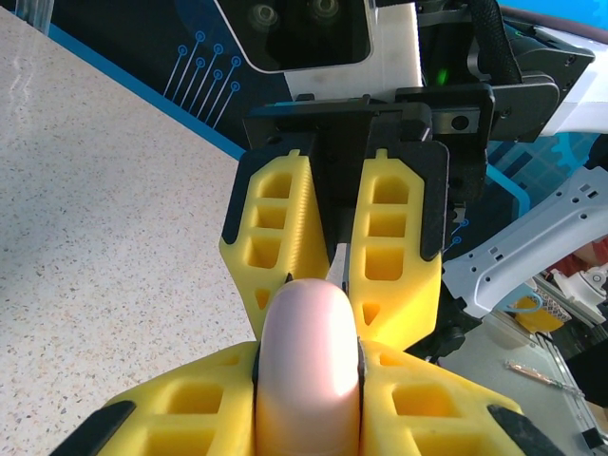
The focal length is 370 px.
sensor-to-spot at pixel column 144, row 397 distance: 6.4 cm
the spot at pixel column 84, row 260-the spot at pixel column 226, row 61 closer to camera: the spot at pixel column 84, row 260
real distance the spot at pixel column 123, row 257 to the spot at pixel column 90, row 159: 16.2 cm
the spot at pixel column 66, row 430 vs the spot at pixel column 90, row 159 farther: the spot at pixel column 90, row 159
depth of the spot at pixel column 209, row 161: 62.2 cm
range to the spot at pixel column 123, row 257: 40.0 cm
